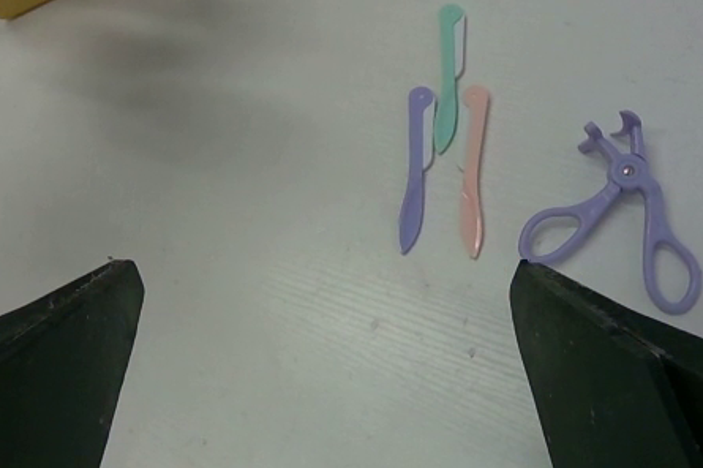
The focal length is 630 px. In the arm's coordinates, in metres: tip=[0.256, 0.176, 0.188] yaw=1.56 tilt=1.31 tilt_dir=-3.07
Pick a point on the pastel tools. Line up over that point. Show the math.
Pastel tools: pixel (447, 111)
Spot straight below the gripper: (438, 385)
Gap right in the picture ≈ 0.017 m
Gap up in the picture ≈ 0.156 m
Picture right, in the arm's axes = (cos(yaw), sin(yaw)) = (cos(1.56), sin(1.56)) = (0.011, 1.000)
Picture up, in the arm's axes = (-sin(yaw), cos(yaw)) = (-1.000, 0.011)
Move = gap right · picture right + gap up · picture up = 0.017 · (0.011, 1.000) + 0.156 · (-1.000, 0.011) = (-0.156, 0.019) m
New position = tip + move = (0.256, 0.176) + (-0.156, 0.019) = (0.100, 0.195) m
Distance to move = √((-0.156)² + 0.019²) = 0.157 m
Already lined up (within 0.02 m)? 0.157 ≥ 0.02, so no
